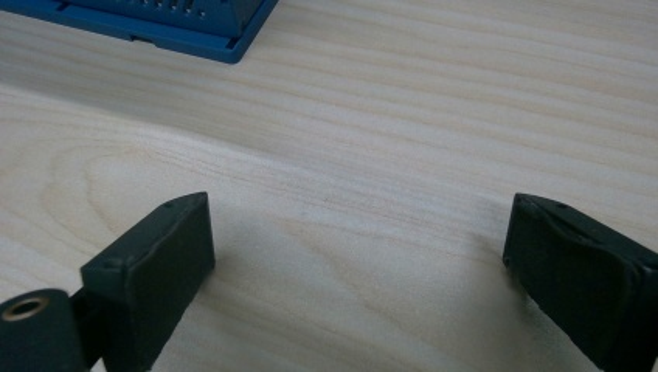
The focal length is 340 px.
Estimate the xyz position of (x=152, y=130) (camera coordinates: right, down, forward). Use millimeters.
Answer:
(-66, -21, 127)

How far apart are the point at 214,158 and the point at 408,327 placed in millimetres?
84

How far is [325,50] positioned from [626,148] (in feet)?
0.393

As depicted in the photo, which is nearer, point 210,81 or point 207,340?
point 207,340

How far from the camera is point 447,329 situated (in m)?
0.093

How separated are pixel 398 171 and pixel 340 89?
4.3 cm

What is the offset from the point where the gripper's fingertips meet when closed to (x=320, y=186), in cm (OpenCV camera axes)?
(-1.2, -0.6, 0.2)

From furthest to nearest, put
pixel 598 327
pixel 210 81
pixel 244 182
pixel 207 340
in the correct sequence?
pixel 210 81 → pixel 244 182 → pixel 207 340 → pixel 598 327

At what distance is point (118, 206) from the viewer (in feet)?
0.369

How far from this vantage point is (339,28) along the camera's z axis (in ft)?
0.501

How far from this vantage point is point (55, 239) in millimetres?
107

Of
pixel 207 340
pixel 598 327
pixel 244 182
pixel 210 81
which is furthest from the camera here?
pixel 210 81

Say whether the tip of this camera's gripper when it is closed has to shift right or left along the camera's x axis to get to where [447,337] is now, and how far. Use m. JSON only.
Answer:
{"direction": "right", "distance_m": 0.024}

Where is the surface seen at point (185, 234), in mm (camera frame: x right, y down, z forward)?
(-31, 11, 73)

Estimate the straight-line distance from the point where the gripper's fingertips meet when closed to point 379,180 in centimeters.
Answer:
1.2

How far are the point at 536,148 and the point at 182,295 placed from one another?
0.122 metres

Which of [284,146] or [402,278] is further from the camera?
[284,146]

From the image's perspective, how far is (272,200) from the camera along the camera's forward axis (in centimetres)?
11.2

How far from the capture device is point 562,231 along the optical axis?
6.7cm

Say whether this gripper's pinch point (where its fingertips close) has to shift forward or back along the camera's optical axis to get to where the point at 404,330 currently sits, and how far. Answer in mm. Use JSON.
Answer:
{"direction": "back", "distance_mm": 19}

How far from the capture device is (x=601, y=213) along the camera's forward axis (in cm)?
10.8

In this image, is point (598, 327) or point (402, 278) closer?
point (598, 327)

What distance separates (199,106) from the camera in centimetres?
13.2

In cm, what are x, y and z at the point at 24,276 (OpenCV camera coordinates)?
(-9.3, 2.8, 10.2)

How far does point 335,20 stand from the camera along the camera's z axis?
155mm

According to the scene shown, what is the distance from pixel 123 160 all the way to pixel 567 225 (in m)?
0.135

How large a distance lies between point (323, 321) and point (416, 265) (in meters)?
0.032
